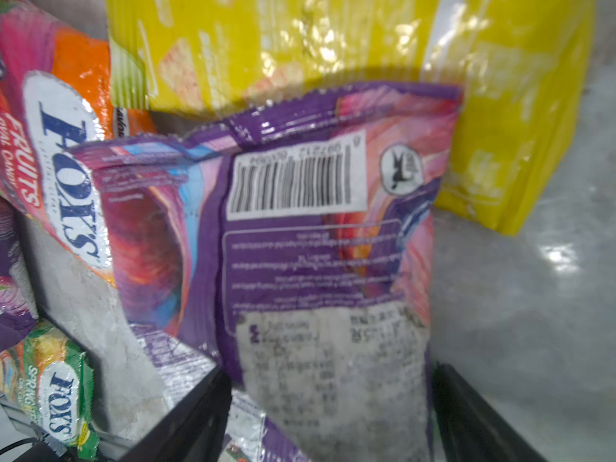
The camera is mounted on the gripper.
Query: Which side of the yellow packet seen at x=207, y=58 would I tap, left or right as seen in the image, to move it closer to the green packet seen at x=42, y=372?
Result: Right
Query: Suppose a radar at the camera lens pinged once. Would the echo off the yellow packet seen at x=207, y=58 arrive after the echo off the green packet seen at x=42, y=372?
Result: No
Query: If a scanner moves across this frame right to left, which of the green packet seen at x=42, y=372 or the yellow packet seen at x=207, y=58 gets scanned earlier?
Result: The yellow packet
